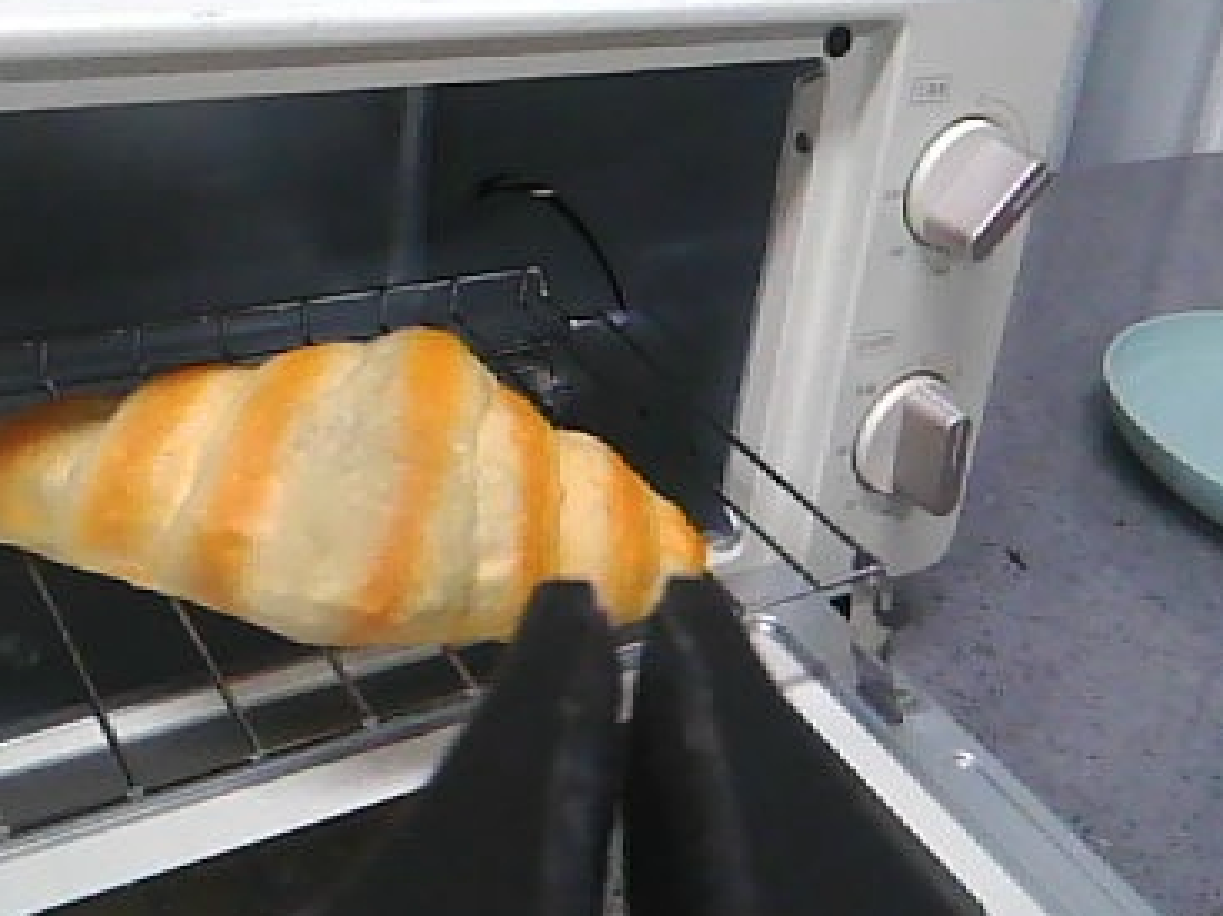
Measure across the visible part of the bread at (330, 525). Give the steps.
Actual size ≈ 6.4 cm
Opposite edges: (320, 345), (338, 645)
Apparent size = √((338 - 320)² + (645 - 345)²) = 301 px
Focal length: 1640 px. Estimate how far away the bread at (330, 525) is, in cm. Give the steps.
Distance from the camera = focal length · actual size / apparent size = 1640 · 6.4 / 301 = 34.9 cm
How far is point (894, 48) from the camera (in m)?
0.382
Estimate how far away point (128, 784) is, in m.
0.343
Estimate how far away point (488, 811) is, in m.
0.081
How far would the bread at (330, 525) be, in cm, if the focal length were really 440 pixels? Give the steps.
Distance from the camera = focal length · actual size / apparent size = 440 · 6.4 / 301 = 9.4 cm
